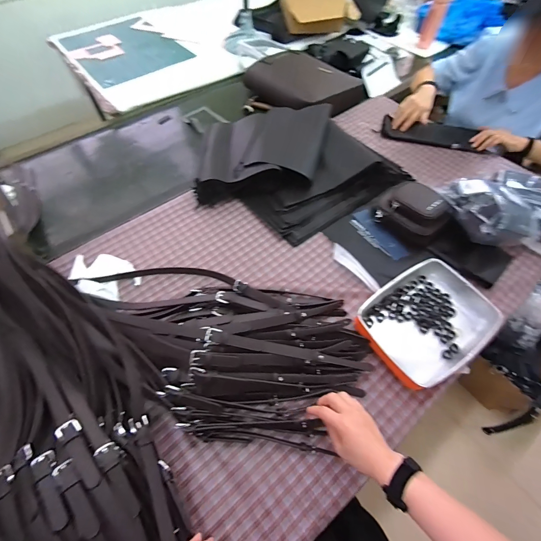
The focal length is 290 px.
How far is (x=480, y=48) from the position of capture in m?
0.975

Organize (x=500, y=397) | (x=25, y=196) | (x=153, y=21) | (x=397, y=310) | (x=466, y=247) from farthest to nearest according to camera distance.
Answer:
(x=153, y=21), (x=500, y=397), (x=25, y=196), (x=466, y=247), (x=397, y=310)

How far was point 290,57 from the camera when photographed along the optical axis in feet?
3.634

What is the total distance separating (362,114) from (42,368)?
1172mm

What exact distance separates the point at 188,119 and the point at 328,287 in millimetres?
866

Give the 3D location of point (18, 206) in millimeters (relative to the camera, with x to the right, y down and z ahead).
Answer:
(-742, -188, 857)

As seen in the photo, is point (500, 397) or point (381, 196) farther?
point (500, 397)

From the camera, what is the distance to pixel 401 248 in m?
0.750

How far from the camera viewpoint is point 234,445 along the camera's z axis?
1.718ft

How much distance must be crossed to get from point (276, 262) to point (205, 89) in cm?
90.6

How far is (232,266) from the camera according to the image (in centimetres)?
72.9

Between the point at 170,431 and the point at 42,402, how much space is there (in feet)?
0.752

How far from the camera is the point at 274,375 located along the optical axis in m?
0.539

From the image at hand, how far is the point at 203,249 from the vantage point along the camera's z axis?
75.6 cm

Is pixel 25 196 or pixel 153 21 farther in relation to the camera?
pixel 153 21

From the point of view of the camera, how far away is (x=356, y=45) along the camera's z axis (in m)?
1.185

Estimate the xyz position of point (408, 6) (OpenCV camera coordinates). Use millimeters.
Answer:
(697, -1333, 1471)

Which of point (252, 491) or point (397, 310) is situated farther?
point (397, 310)

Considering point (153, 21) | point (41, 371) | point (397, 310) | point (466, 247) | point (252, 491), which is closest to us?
point (252, 491)

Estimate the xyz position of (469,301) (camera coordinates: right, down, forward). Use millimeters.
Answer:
(443, 69, 648)

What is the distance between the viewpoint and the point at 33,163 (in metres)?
0.971

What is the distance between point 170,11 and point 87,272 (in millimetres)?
1534

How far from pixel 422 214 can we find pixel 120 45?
150.3 cm
